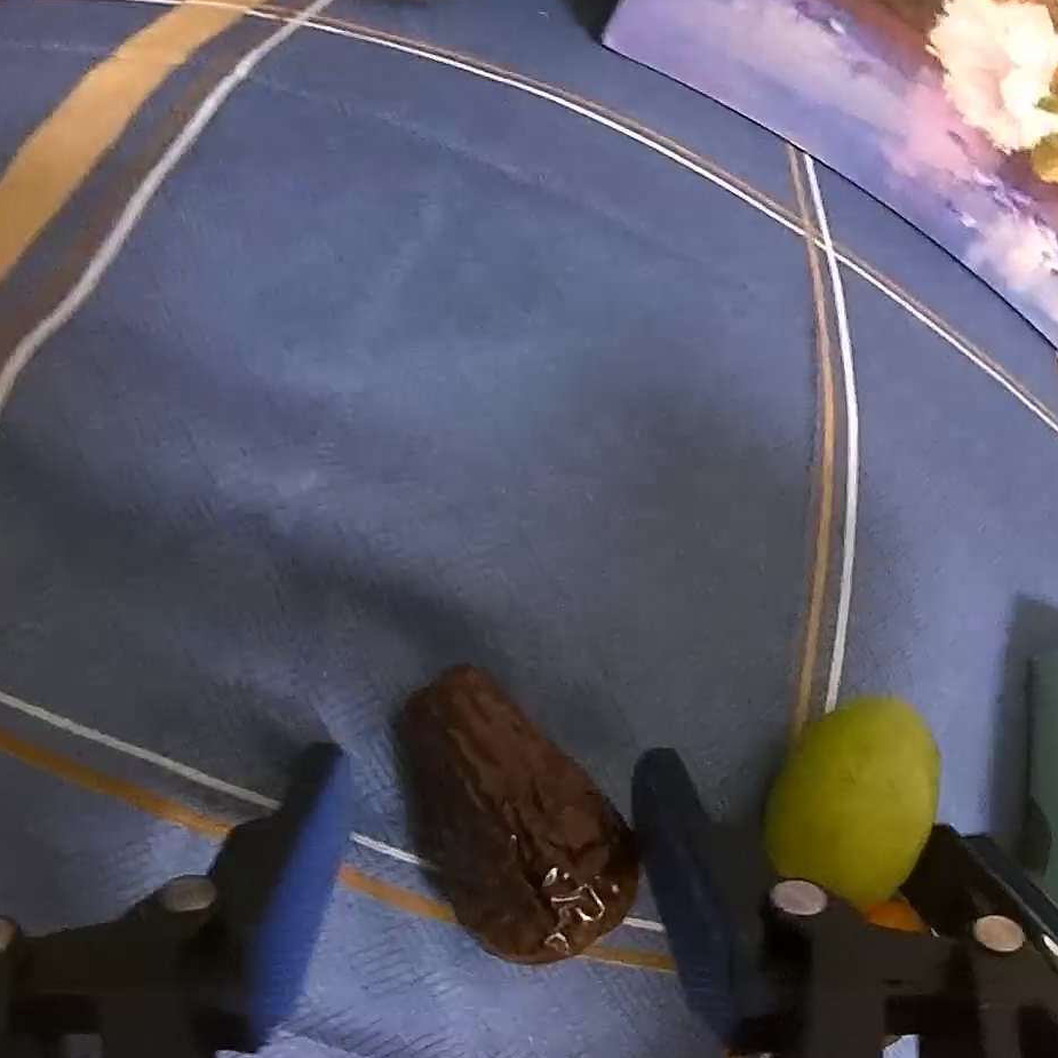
Would you say the brown wrinkled date is narrower than 5.3cm?
1. No
2. Yes
Answer:
2
Using the wrist camera's axes, express the position of the brown wrinkled date at (533, 851) relative to the flower painting at (928, 46) as left/right, up/down and forward/back distances.
1. left by 17.0cm, then down by 25.4cm, then back by 7.3cm
2. right by 17.0cm, then down by 25.4cm, then back by 7.3cm
3. left by 17.0cm, then up by 25.4cm, then back by 7.3cm
4. right by 17.0cm, then up by 25.4cm, then back by 7.3cm
Answer:
1
